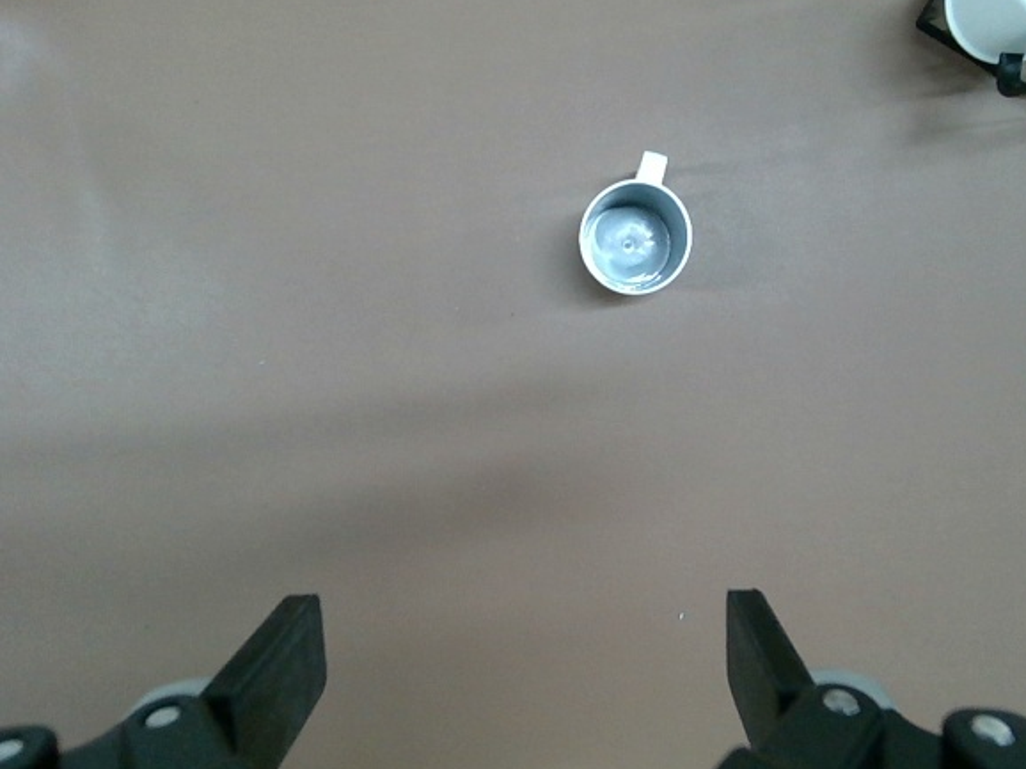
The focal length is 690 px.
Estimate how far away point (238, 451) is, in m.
0.624
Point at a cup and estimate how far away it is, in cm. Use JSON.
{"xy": [636, 224], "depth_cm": 58.9}
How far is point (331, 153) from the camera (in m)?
0.598
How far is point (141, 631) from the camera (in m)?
0.643
